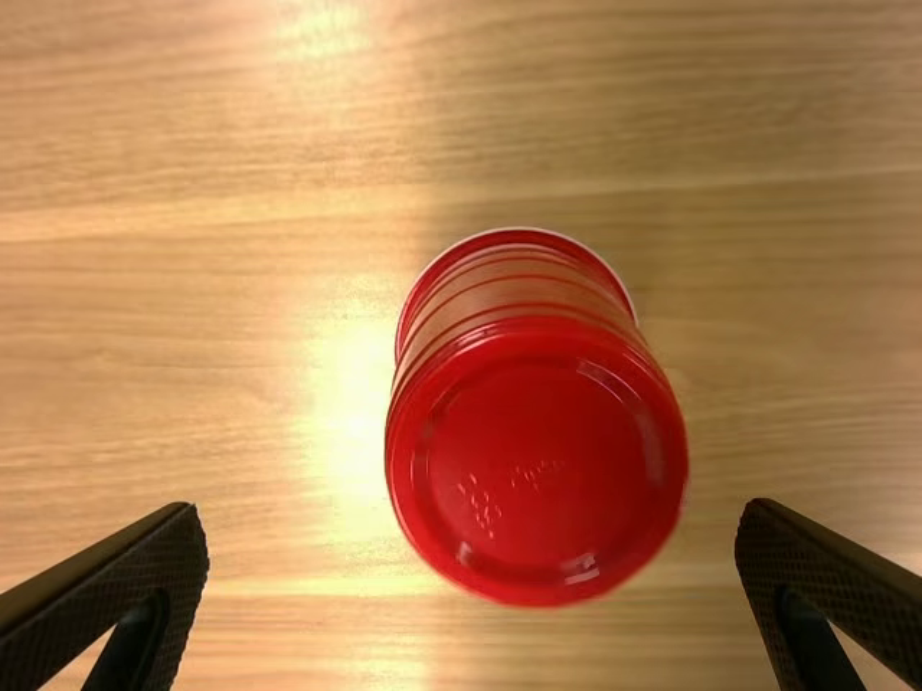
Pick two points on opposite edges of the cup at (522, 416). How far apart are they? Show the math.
True size ≈ 5.8 cm
Edges: (388, 416), (680, 416)
Apparent size = 680 − 388 = 292 px
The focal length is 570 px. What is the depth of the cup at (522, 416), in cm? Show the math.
Distance = focal length × true size / apparent size = 570 × 5.8 / 292 = 11.3 cm
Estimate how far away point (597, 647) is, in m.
0.251
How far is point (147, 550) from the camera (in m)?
0.071
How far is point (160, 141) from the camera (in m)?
0.211
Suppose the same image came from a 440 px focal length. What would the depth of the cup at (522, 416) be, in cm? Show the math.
Distance = focal length × true size / apparent size = 440 × 5.8 / 292 = 8.7 cm
